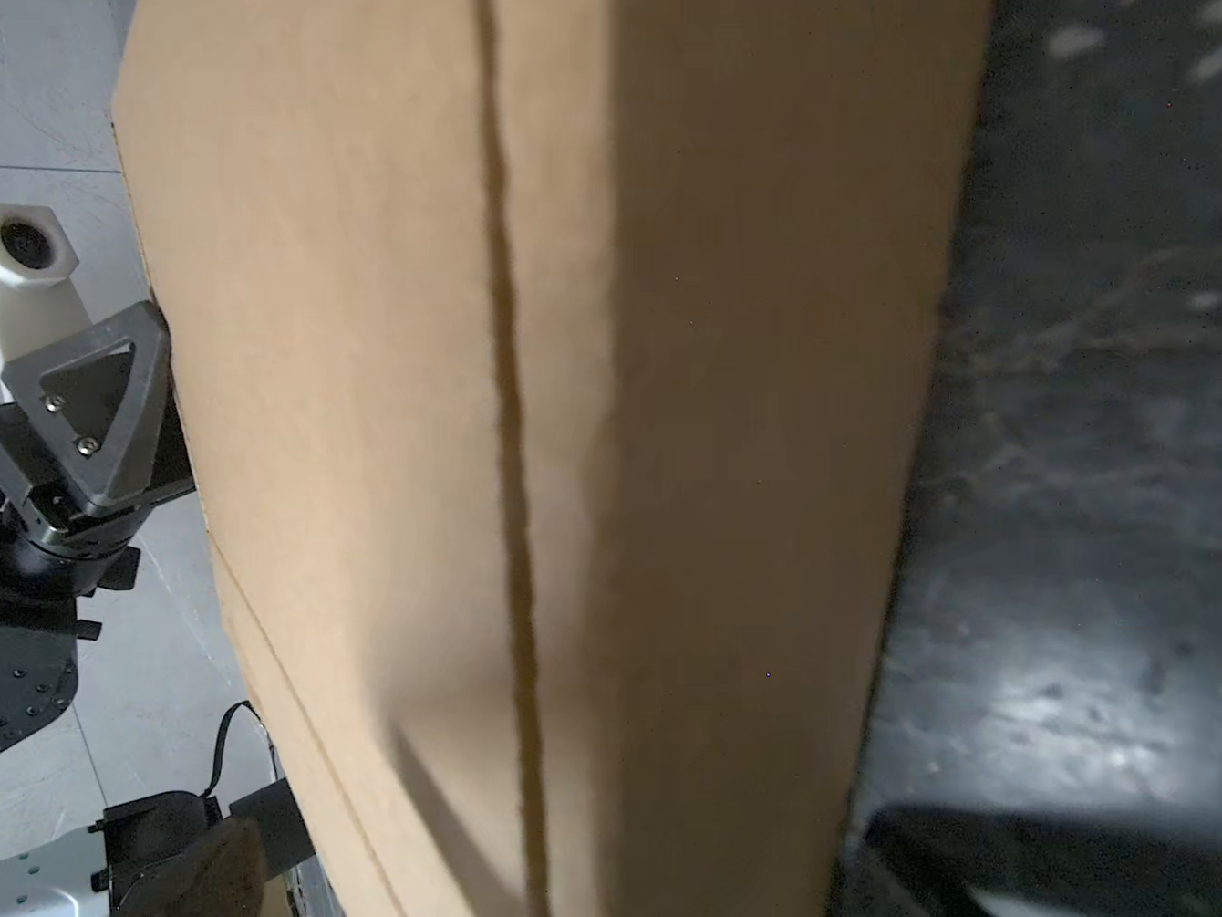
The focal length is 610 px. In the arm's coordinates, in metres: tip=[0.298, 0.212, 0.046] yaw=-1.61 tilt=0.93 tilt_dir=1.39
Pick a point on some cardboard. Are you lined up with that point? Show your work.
Cardboard: at (544, 214)
Spot straight below the gripper: (718, 738)
Error right in the image ≈ 0.019 m (as if seen from straight overhead; perspective puts the point's pixel left of the landing spot)
Error up in the image ≈ 0.083 m
Image right, in the arm's axes = (cos(yaw), sin(yaw)) = (cos(-1.61), sin(-1.61)) = (-0.039, -0.999)
Image up, in the arm's axes = (-sin(yaw), cos(yaw)) = (0.999, -0.039)
Move = error right × image right + error up × image up = 0.019 × (-0.039, -0.999) + 0.083 × (0.999, -0.039) = (0.082, -0.022) m
Target = tip + move = (0.298, 0.212) + (0.082, -0.022) = (0.380, 0.190) m
Distance to move = √(0.082² + (-0.022)²) = 0.085 m
Lined up (within 0.02 m)? 0.085 ≥ 0.02, so no
